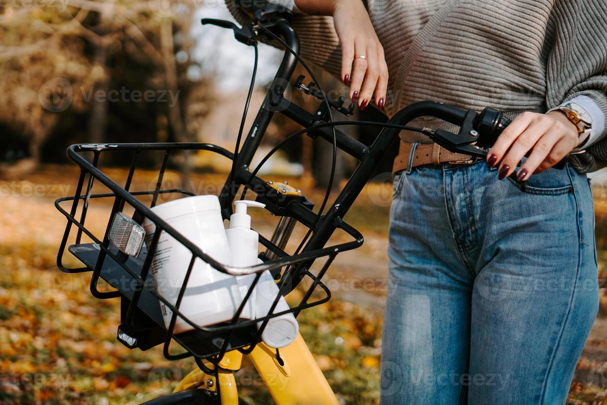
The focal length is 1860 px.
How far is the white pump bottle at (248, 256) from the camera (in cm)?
231.7
